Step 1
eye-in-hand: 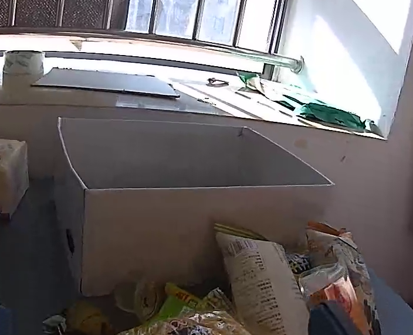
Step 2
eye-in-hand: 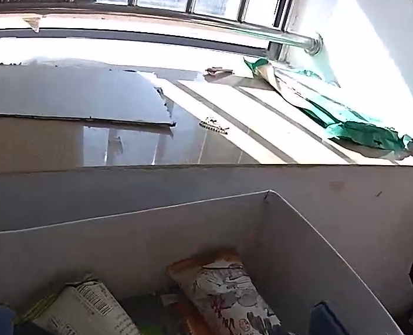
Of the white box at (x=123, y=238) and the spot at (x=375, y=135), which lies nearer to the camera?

white box at (x=123, y=238)

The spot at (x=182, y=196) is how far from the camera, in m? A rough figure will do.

0.39

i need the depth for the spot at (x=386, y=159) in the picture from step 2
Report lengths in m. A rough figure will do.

0.57

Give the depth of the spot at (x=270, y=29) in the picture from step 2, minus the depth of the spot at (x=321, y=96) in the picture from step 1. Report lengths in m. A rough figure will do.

-0.21

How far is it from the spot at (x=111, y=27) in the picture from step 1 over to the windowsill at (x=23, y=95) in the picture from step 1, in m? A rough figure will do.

0.46

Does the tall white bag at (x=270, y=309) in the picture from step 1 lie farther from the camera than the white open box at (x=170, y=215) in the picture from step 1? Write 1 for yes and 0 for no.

0

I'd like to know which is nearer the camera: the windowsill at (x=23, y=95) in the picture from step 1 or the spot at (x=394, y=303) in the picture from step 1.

spot at (x=394, y=303) in the picture from step 1

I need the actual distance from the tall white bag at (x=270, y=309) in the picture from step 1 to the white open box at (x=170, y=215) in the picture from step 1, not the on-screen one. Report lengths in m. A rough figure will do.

0.12

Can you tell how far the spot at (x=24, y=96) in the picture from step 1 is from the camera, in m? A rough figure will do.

0.52

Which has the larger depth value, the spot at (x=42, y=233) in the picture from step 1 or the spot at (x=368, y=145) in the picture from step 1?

spot at (x=368, y=145) in the picture from step 1

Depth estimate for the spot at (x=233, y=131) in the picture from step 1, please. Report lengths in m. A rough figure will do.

0.56

